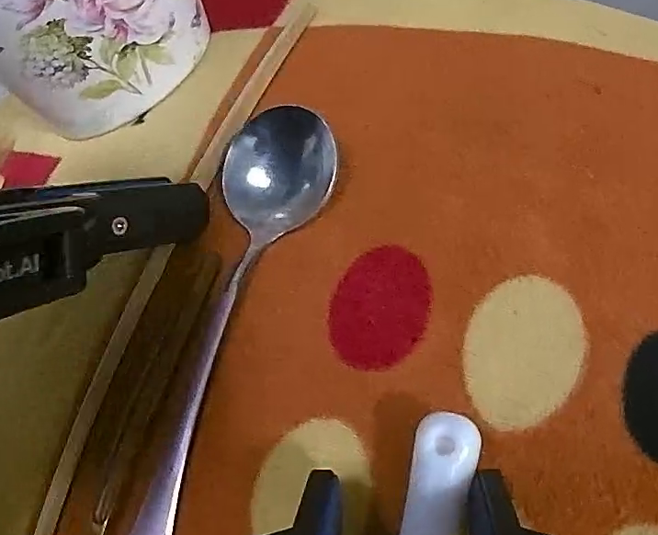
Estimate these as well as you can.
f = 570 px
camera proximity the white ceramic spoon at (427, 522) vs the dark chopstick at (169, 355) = The white ceramic spoon.
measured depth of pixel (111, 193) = 0.15 metres.
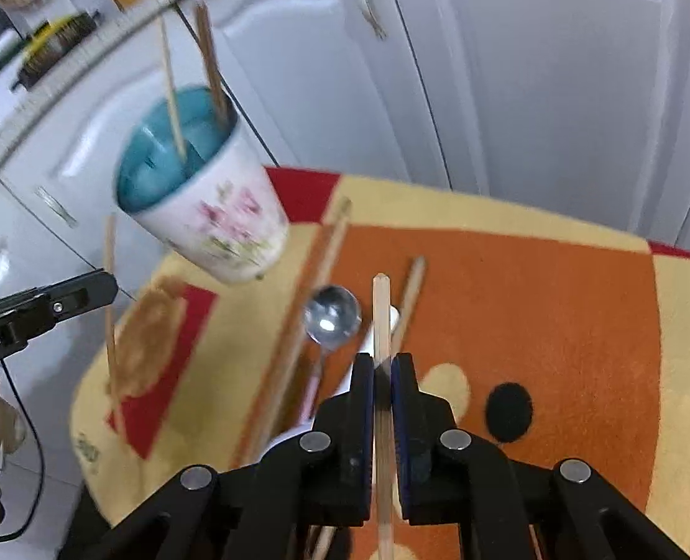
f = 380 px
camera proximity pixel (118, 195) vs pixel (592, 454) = Pixel (592, 454).
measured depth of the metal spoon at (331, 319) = 0.25 metres.
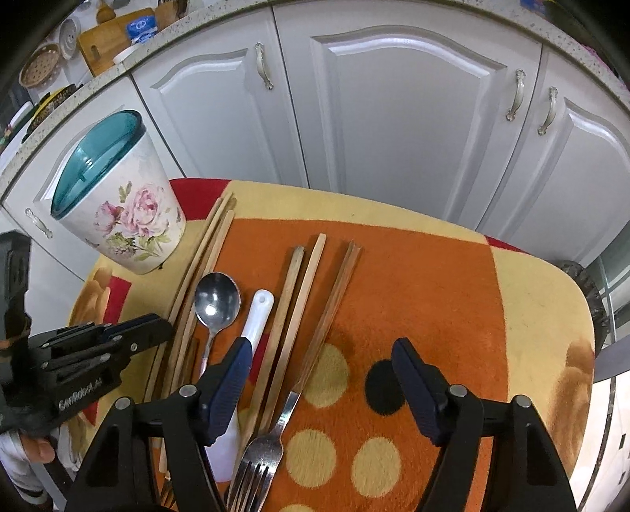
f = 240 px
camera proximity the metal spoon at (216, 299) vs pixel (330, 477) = Pixel (330, 477).
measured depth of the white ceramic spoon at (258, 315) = 0.15 metres.
